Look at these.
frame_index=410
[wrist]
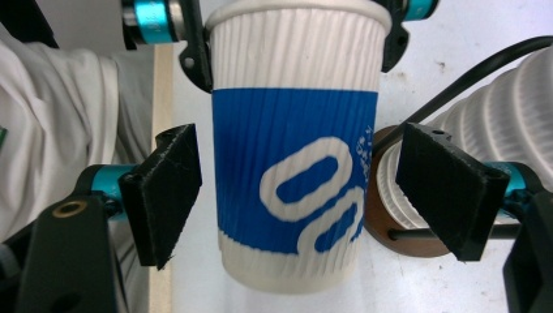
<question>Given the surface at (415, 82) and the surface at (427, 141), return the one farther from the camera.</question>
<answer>The surface at (415, 82)</answer>
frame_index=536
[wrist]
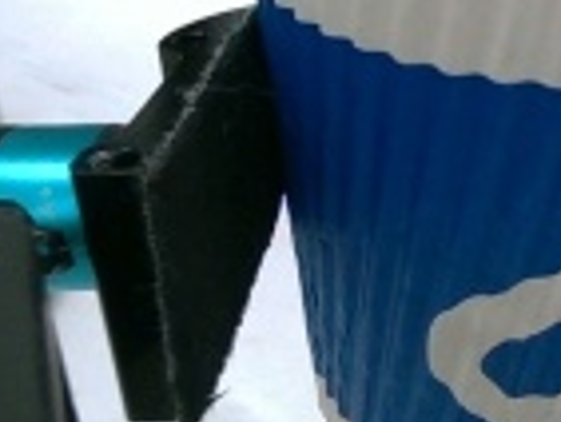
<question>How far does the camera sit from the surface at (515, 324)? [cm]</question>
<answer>8.1 cm</answer>
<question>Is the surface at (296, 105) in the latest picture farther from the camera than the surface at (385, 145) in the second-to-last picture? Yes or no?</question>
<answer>No</answer>
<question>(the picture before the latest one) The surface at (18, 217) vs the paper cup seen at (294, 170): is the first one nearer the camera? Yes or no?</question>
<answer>No</answer>
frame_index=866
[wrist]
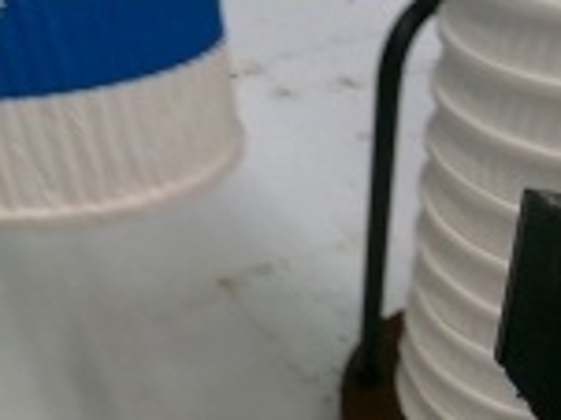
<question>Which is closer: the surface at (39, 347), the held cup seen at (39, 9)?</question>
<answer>The held cup seen at (39, 9)</answer>
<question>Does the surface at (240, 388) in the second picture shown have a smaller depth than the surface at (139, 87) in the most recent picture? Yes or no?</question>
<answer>No</answer>
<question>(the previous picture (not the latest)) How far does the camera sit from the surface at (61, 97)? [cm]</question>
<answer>37.0 cm</answer>
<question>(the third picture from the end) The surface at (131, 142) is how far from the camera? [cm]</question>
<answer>30.4 cm</answer>
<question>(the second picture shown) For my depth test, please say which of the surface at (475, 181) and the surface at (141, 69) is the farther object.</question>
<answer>The surface at (141, 69)</answer>
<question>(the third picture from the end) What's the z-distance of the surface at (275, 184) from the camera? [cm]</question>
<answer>8.5 cm</answer>
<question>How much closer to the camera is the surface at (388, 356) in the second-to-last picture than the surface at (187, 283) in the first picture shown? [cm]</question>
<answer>9.3 cm</answer>
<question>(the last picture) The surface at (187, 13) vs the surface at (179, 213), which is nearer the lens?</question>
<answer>The surface at (187, 13)</answer>
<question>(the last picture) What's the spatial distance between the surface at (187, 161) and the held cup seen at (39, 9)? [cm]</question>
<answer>3.6 cm</answer>
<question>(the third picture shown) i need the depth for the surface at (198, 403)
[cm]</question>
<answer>26.4 cm</answer>
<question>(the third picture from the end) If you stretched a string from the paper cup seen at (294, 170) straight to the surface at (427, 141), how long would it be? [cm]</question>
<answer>4.3 cm</answer>
